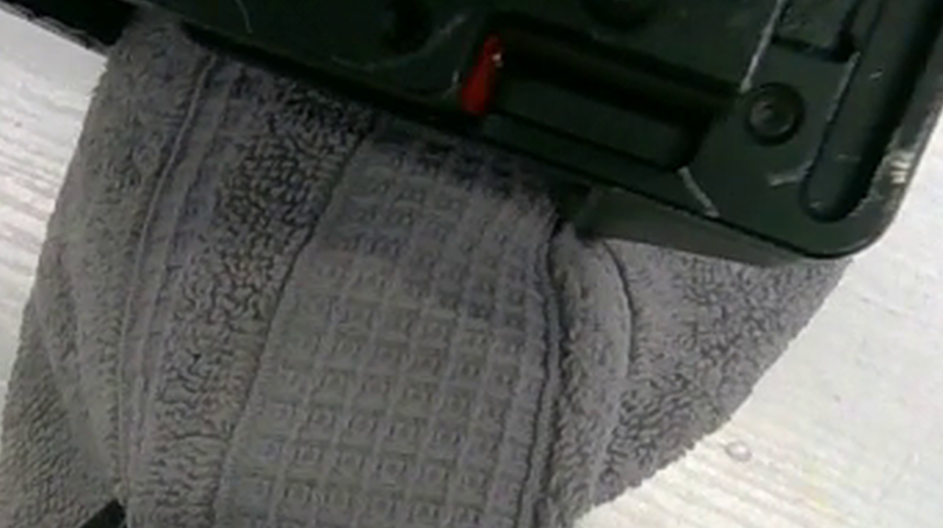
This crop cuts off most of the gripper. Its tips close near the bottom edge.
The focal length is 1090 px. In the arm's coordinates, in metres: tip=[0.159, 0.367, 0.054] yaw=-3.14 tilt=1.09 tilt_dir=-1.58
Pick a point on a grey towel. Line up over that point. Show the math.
Grey towel: pixel (322, 335)
Where the gripper would land: (319, 524)
Offset right in the image ≈ 0.000 m
Offset up in the image ≈ 0.014 m
Image right, in the arm's axes = (cos(yaw), sin(yaw)) = (cos(-3.14), sin(-3.14)) = (-1.000, -0.002)
Image up, in the arm's axes = (-sin(yaw), cos(yaw)) = (0.002, -1.000)
Move = offset right × image right + offset up × image up = 0.000 × (-1.000, -0.002) + 0.014 × (0.002, -1.000) = (0.000, -0.014) m
Target = tip + move = (0.159, 0.367) + (0.000, -0.014) = (0.159, 0.353) m
Length of the move = √(0.000² + (-0.014)²) = 0.014 m
Already lined up (within 0.02 m)? 0.014 < 0.02, so yes
